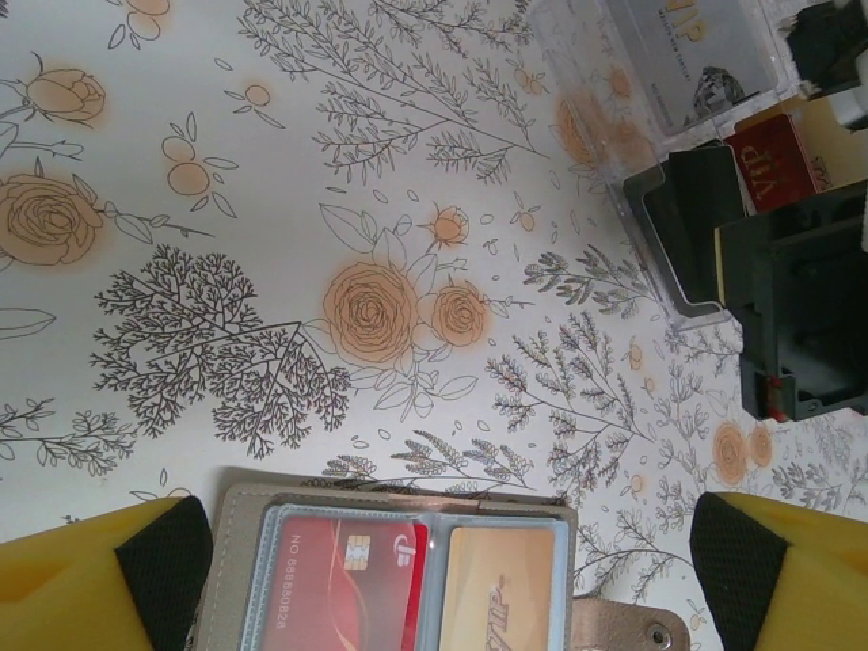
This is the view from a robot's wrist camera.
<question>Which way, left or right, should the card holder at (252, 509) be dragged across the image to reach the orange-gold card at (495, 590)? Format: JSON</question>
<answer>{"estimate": "right"}</answer>
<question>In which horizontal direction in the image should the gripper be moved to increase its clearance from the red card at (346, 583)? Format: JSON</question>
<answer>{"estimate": "right"}</answer>
